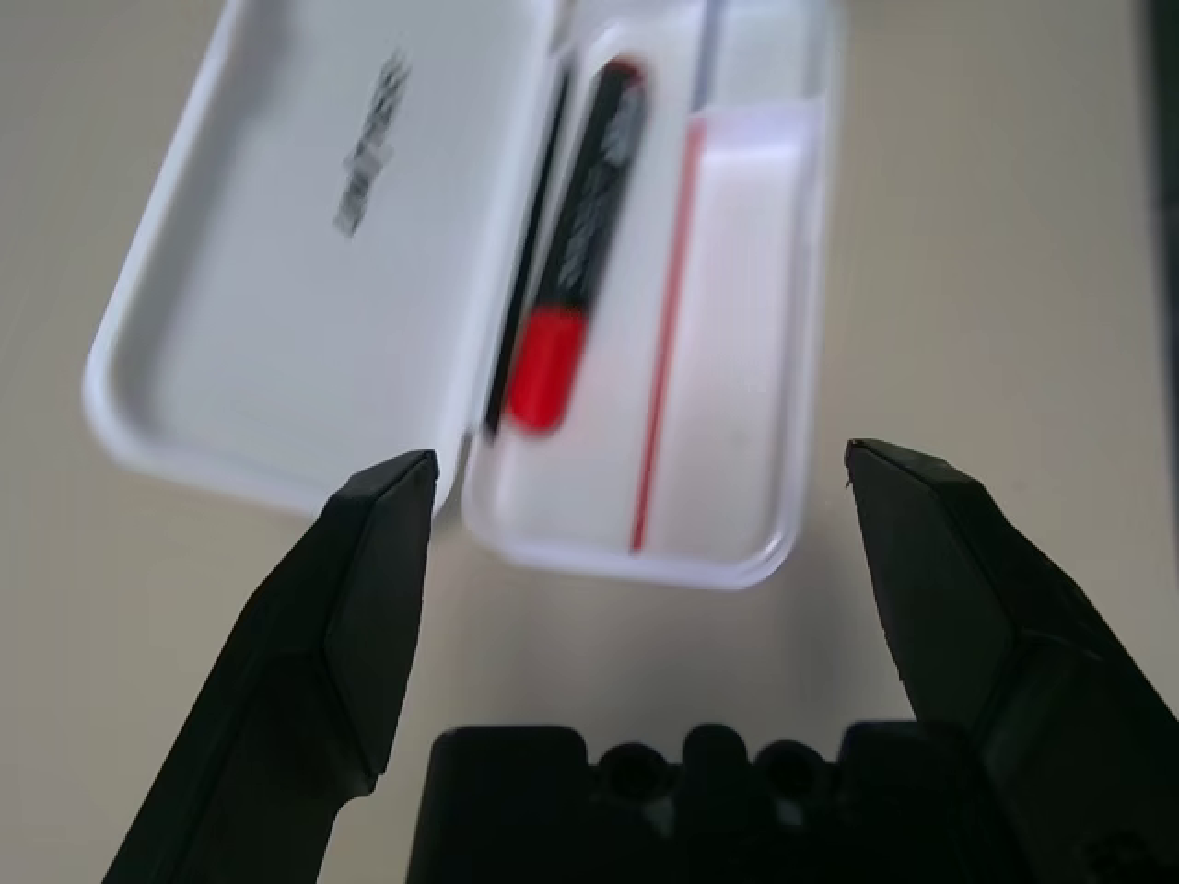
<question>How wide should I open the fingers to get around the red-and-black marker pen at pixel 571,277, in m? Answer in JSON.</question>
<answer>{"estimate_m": 0.016}</answer>
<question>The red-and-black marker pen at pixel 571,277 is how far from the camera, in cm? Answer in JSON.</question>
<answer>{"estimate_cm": 20.7}</answer>
